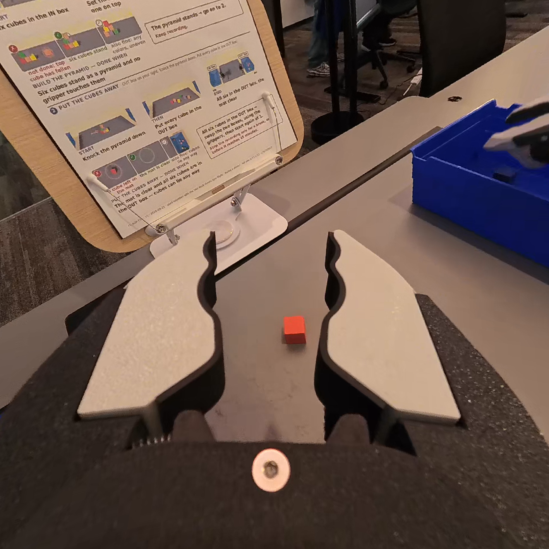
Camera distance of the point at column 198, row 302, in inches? 3.5
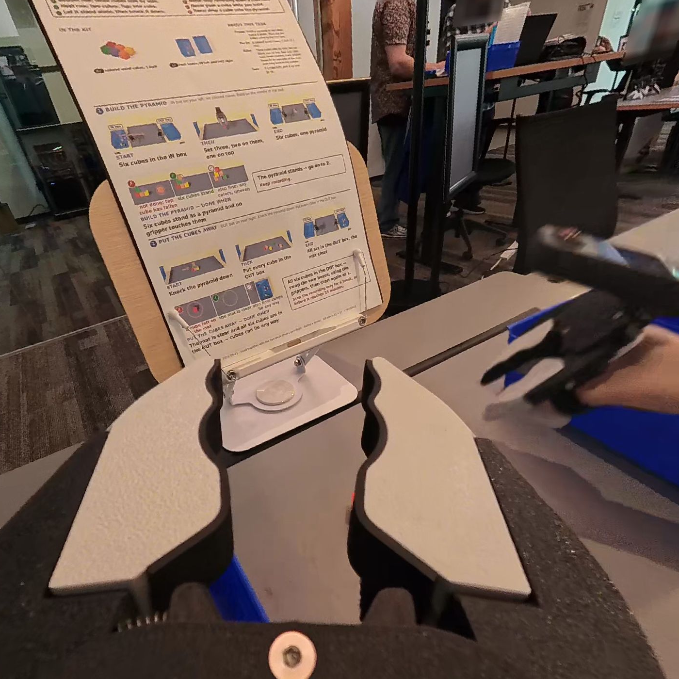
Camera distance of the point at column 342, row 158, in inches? 20.4
